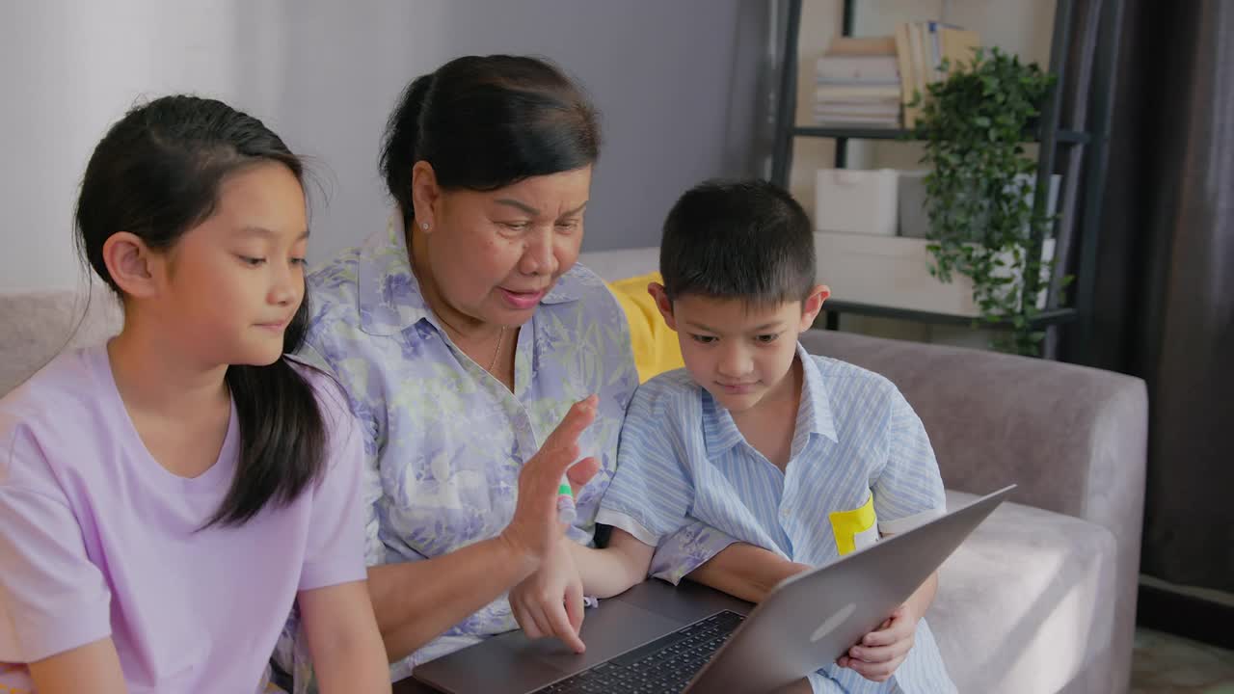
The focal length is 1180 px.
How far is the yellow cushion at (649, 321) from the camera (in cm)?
189.6
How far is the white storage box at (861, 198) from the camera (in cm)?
316.8
